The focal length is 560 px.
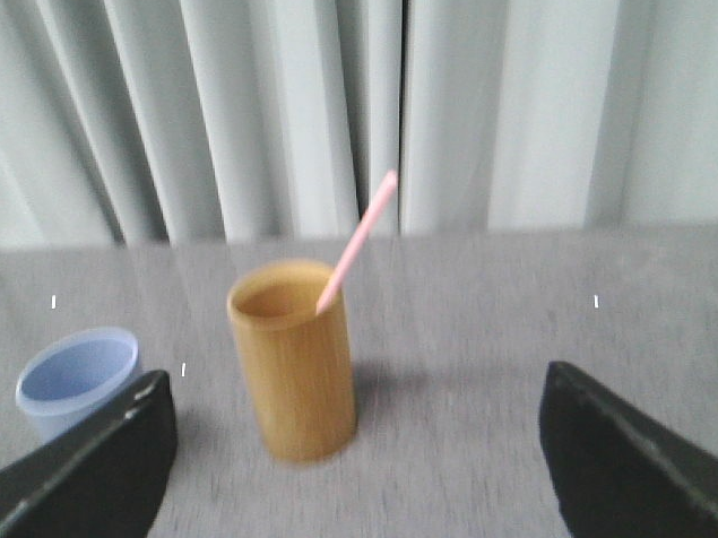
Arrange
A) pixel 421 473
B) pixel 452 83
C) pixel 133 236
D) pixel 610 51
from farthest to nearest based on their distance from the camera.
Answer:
pixel 133 236 > pixel 452 83 > pixel 610 51 > pixel 421 473

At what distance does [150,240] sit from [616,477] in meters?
0.799

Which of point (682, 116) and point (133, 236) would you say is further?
point (133, 236)

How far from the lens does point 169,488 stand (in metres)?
0.422

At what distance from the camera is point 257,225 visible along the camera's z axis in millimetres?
770

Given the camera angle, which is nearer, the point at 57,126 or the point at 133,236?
the point at 57,126

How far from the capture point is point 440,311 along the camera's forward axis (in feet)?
1.922

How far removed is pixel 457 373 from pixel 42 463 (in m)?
0.446

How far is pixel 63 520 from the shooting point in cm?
7.4

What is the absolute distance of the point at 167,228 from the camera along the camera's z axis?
81.2 cm

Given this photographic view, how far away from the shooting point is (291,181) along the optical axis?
74.4cm

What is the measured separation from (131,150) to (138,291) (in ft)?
0.656

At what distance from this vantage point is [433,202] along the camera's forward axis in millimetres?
727

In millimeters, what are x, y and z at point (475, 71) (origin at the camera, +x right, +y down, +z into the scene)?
(139, -235, 661)

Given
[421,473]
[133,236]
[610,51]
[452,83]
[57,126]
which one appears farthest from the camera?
[133,236]

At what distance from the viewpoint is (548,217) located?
726 millimetres

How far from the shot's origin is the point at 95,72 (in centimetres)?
67.4

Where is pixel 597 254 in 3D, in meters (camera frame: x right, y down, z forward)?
(0.276, -0.017, 0.650)

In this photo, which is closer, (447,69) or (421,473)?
(421,473)

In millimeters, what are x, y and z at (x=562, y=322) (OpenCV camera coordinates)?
(199, 52, 549)

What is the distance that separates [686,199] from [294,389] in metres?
0.576

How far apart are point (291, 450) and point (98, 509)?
13.72 inches

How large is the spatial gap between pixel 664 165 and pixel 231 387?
22.60 inches
